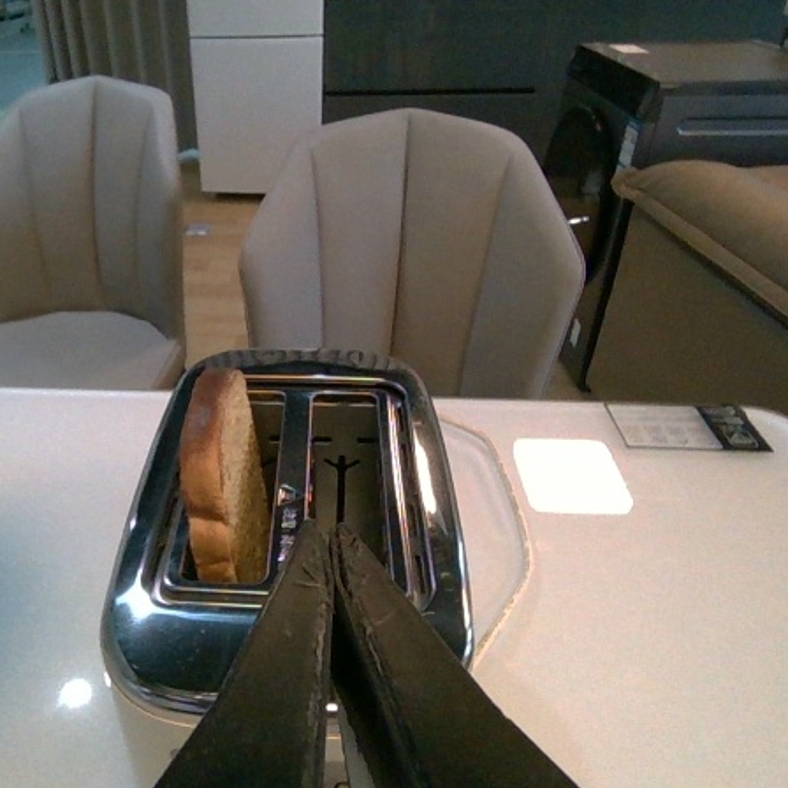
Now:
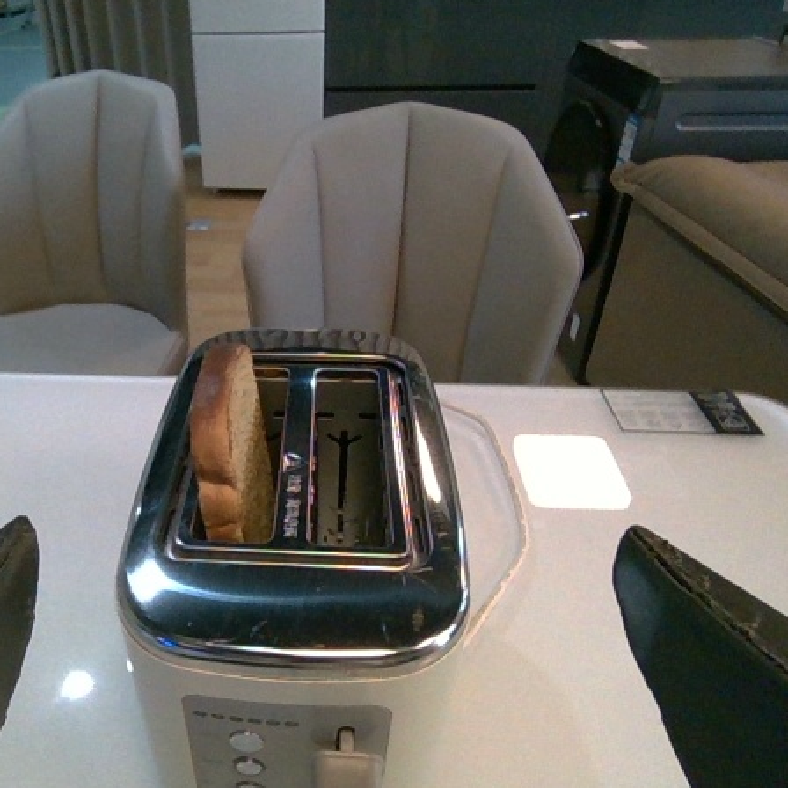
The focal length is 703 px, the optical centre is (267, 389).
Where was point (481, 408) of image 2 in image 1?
[482, 424]
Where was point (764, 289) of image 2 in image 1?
[768, 296]
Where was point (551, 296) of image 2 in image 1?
[553, 305]
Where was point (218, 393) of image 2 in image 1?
[209, 424]
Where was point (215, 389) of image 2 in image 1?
[206, 420]
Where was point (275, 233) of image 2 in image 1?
[273, 241]
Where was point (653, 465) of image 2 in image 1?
[659, 482]
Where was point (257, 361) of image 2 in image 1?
[252, 384]
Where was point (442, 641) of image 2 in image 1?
hidden
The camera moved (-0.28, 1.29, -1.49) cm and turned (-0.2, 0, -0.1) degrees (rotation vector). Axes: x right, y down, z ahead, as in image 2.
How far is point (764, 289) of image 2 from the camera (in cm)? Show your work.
In image 1: (768, 296)
Lens distortion: small
With the camera's turn undone = (768, 296) rotated by (0.2, 0, 0.1) degrees = (768, 294)
Disparity in y = 294 − 289 = 5 px, too small to triangulate
Depth by eye ≈ 122.8 cm
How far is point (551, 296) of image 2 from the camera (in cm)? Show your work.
In image 1: (553, 305)
Lens distortion: small
With the camera's turn undone = (553, 305) rotated by (0.2, 0, 0.1) degrees = (553, 303)
Disparity in y = 303 − 296 = 7 px, too small to triangulate
Depth by eye ≈ 104.1 cm
